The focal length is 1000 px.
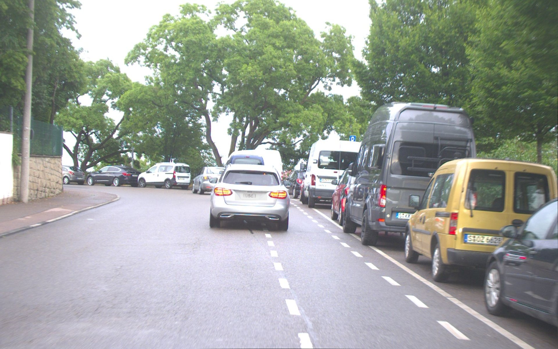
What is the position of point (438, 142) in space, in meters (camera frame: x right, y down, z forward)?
(3.08, -0.53, 18.94)

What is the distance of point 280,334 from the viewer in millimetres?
9013

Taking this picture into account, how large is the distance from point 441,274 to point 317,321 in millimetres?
4731

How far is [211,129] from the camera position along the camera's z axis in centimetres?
7737

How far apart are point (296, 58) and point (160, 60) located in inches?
517

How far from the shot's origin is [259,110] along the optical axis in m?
64.6

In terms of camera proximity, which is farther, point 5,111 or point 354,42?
point 354,42

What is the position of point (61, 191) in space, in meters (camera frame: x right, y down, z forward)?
(-8.53, 0.79, 39.34)

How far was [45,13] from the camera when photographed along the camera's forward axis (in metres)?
34.3

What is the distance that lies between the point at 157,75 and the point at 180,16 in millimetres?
7169

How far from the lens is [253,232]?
68.5 feet

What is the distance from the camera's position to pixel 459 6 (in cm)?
2511

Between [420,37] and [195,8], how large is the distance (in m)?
46.9

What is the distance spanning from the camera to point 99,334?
903 cm

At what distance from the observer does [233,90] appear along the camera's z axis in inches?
2638

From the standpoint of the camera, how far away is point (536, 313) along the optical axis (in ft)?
32.2

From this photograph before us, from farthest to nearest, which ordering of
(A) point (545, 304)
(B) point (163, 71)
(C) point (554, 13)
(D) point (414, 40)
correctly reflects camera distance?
(B) point (163, 71) > (D) point (414, 40) > (C) point (554, 13) > (A) point (545, 304)

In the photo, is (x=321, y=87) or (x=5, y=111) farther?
(x=321, y=87)

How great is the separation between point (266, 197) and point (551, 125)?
6.08 meters

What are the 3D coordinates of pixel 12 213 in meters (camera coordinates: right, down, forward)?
(-7.25, 1.16, 27.24)

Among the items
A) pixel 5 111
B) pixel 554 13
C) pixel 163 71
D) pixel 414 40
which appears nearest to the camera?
pixel 554 13

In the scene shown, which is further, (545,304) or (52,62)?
(52,62)

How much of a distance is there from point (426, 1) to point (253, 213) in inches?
336
